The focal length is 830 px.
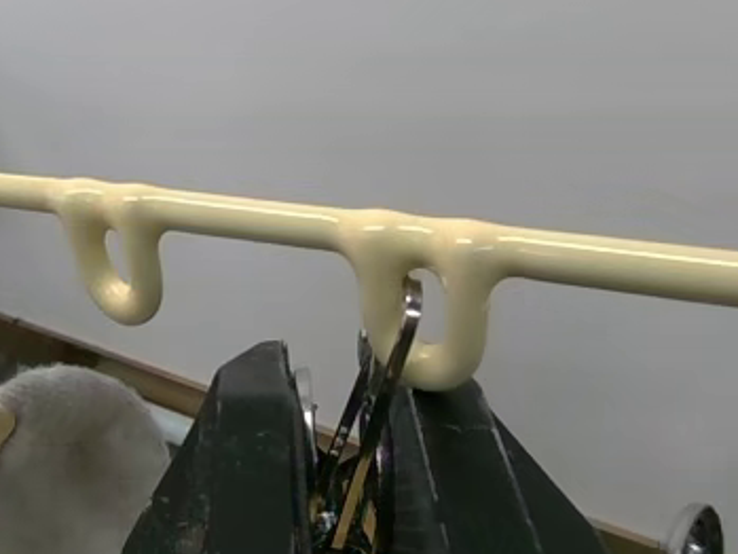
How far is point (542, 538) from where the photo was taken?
0.225ft

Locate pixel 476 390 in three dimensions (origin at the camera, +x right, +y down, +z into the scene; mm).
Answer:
(10, 11, 84)

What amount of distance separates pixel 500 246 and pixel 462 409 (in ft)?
0.05

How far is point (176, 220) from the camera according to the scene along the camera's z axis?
3.43 inches

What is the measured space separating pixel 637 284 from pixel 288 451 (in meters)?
0.03

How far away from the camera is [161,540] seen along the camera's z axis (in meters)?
0.07

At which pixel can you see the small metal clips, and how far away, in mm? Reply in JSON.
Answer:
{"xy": [366, 457], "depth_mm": 85}

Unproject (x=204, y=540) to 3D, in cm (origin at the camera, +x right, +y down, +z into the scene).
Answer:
(-1.3, 2.1, 6.4)

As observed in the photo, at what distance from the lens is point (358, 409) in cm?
8.8

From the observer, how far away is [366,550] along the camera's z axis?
0.09 metres

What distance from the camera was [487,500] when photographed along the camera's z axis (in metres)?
0.07

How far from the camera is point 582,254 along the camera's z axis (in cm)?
7.7

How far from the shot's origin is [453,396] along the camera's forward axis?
82 millimetres
